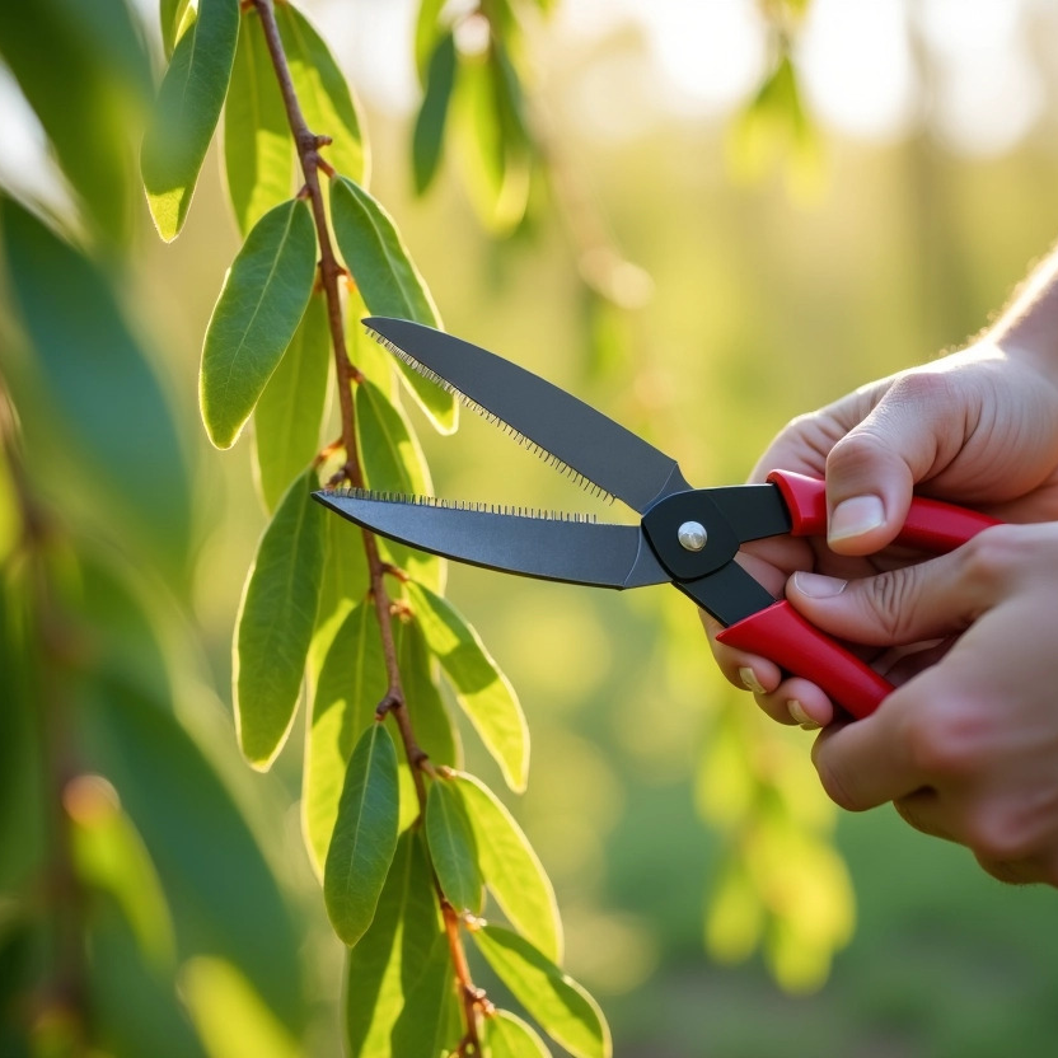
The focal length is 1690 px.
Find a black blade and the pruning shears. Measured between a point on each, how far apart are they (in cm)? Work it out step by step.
Black blade: at (508, 538), depth ≈ 45.8 cm
Pruning shears: at (649, 488), depth ≈ 49.9 cm
Gap across the image ≈ 4.2 cm
Depth gap = 49.9 − 45.8 = 4.1 cm
Distance = √(gap across the image² + depth gap²) = √(4.2² + 4.1²) = 5.9 cm
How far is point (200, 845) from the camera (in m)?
0.413
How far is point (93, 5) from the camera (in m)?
0.375
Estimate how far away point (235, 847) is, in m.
0.412
